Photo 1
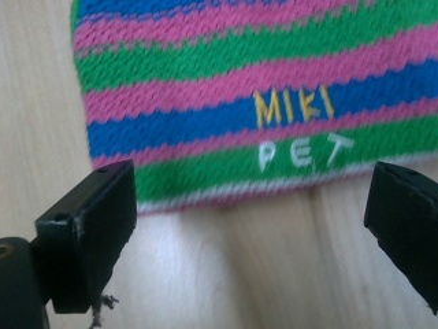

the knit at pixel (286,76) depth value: 0.121 metres
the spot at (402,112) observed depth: 0.117 metres
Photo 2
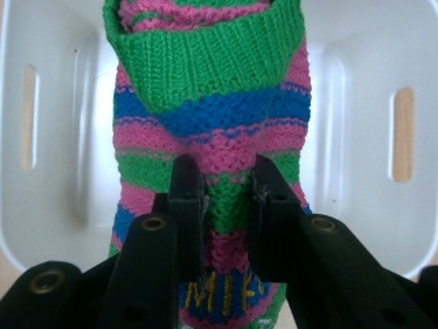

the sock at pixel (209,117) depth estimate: 0.089 metres
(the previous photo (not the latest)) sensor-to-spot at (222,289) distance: 0.131 metres
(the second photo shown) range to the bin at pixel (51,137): 0.219 metres
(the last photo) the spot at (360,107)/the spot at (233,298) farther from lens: the spot at (360,107)
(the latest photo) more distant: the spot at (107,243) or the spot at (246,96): the spot at (107,243)
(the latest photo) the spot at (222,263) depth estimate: 0.092 metres
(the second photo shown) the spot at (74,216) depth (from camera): 0.247 metres
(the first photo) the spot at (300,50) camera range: 0.123 metres
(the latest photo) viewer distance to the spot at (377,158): 0.259 metres
